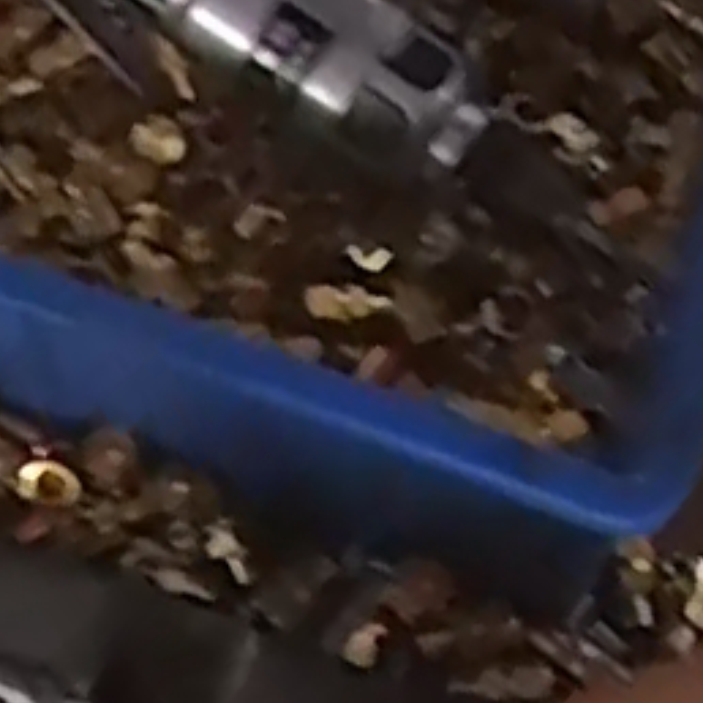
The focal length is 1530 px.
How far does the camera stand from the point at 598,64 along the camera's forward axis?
0.412 meters

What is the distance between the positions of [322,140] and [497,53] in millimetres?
70

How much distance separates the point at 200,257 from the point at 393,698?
0.116 metres

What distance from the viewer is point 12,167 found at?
402 millimetres

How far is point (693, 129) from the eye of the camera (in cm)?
37.5

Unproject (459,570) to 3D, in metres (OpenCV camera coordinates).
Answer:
(0.025, 0.051, 0.367)

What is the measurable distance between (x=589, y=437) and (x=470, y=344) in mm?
44

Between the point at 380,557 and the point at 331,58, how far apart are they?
12.1 centimetres

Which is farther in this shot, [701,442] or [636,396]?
[636,396]

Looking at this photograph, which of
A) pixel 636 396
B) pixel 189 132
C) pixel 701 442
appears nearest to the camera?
pixel 701 442

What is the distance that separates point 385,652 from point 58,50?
0.591ft

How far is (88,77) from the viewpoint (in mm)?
407

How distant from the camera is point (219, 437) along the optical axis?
1.204ft

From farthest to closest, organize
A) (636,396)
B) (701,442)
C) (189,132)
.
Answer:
(189,132), (636,396), (701,442)

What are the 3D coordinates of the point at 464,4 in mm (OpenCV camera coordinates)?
(31, -95, 418)

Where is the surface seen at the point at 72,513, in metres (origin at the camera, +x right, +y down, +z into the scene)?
(-0.068, 0.039, 0.368)

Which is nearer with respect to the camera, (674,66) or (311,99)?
(311,99)

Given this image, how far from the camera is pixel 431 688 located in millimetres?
358

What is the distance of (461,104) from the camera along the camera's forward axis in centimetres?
36.7

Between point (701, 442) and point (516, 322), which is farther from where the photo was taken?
point (516, 322)

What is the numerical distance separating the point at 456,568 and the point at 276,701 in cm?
5.4

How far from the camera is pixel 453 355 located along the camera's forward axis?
372 mm

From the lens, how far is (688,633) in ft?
1.210
